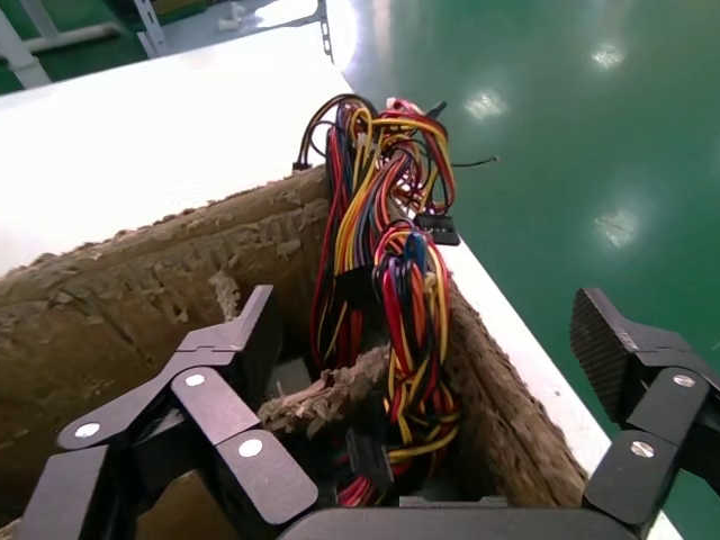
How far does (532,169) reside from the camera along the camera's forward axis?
1569 mm

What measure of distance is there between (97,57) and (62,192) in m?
1.713

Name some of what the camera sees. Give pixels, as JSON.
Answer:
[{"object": "wires", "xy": [386, 282]}]

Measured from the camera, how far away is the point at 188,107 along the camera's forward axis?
29.88 inches

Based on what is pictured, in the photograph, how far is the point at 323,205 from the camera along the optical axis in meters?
0.259

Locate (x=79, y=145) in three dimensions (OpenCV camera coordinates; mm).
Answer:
(-395, -176, 720)

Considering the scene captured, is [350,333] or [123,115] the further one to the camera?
[123,115]

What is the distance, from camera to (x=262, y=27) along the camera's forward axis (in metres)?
1.456

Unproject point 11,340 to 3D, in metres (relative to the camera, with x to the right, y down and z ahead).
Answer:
(-0.161, 0.033, 0.237)

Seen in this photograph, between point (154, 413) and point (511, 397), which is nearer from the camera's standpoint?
point (154, 413)

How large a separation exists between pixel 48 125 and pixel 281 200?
0.676m

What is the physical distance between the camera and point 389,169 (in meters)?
0.242

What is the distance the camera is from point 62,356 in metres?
0.257

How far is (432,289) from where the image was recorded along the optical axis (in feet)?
0.593

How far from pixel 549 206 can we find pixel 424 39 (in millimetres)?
1036

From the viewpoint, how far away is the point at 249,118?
73.5 cm

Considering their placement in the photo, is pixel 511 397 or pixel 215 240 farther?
pixel 215 240

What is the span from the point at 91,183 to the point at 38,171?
0.086m
